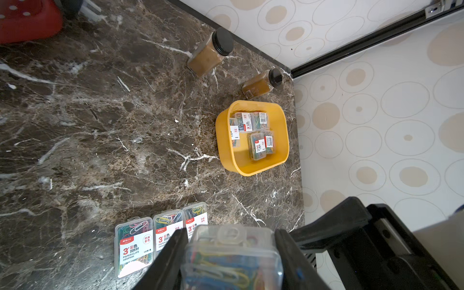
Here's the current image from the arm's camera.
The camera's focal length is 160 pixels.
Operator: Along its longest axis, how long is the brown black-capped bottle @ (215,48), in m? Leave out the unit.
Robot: 0.107
